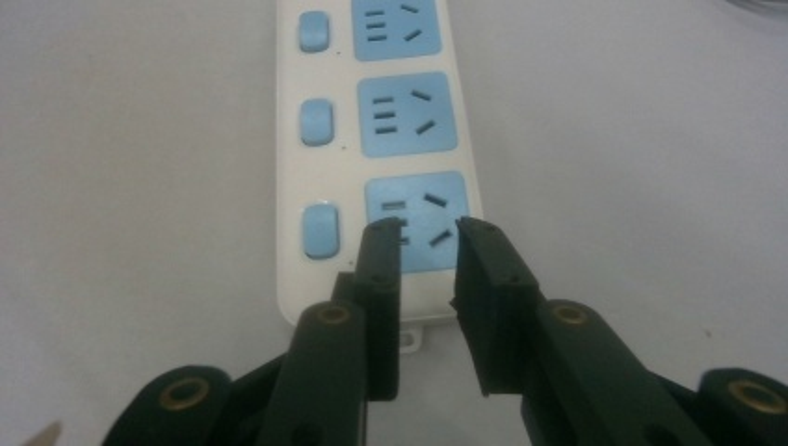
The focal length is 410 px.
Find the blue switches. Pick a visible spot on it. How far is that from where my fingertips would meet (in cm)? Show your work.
Where the fingertips would meet: at (425, 246), depth ~ 11.2 cm
Blue switches: at (316, 227), depth ~ 13.7 cm
Forward = object depth - fingertip depth = 13.7 - 11.2 = 2.5 cm
Right of the fingertips ~ -3.5 cm
Down from the fingertips ~ -0.5 cm
Total distance = sqrt(forward**2 + right**2 + down**2) = sqrt(2.5**2 + (-3.5)**2 + (-0.5)**2) = 4.3 cm
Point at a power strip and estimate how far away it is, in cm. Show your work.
Position in the image: (372, 158)
Edge pixels: (275, 181), (476, 181)
Apparent size = 476 - 275 = 201 px
Real size ~ 7.1 cm
Distance from the camera = focal length * real size / apparent size = 410 * 7.1 / 201 = 14.5 cm
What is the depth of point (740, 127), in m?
0.176
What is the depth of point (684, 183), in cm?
16.9
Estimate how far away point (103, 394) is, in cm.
15.0
